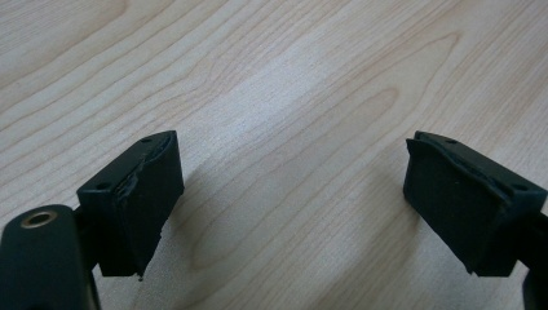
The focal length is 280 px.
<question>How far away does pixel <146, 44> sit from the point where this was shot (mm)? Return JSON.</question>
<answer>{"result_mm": 130}</answer>
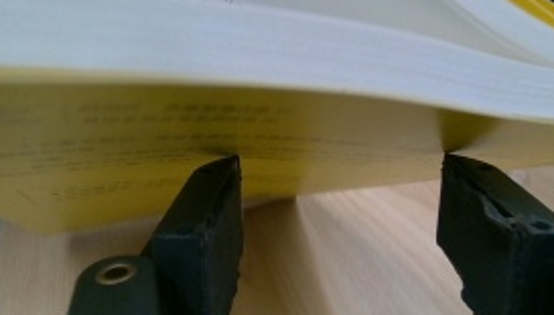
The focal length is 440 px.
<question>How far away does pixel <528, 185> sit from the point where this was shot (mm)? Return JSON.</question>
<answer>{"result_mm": 292}</answer>
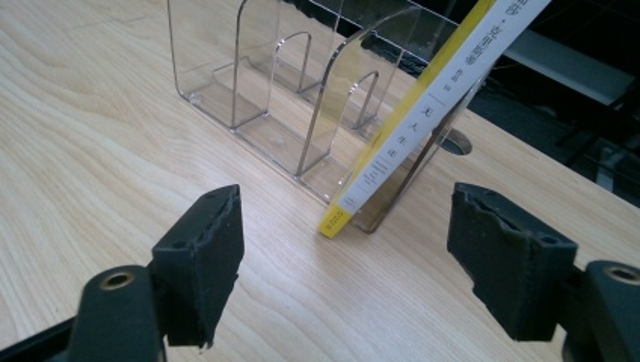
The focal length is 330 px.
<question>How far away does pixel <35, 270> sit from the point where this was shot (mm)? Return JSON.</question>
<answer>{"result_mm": 199}</answer>
